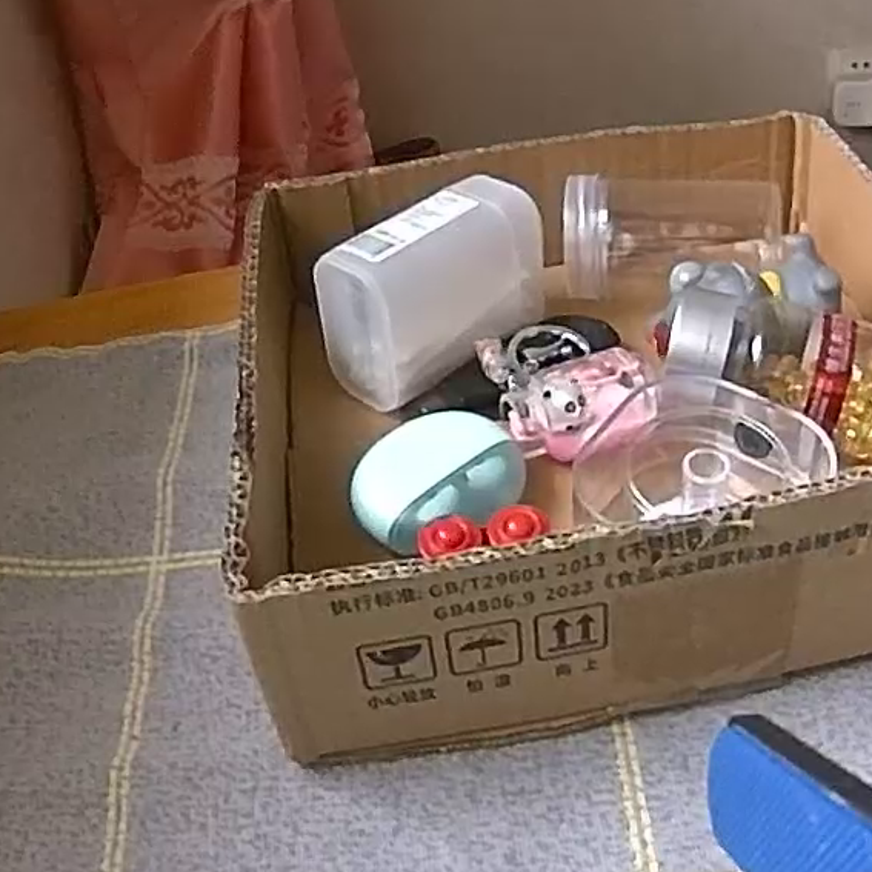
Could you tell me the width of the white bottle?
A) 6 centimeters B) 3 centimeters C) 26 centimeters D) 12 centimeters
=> A)
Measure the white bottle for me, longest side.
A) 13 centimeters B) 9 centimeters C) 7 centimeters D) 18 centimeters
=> B)
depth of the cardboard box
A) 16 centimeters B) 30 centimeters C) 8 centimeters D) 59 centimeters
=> B)
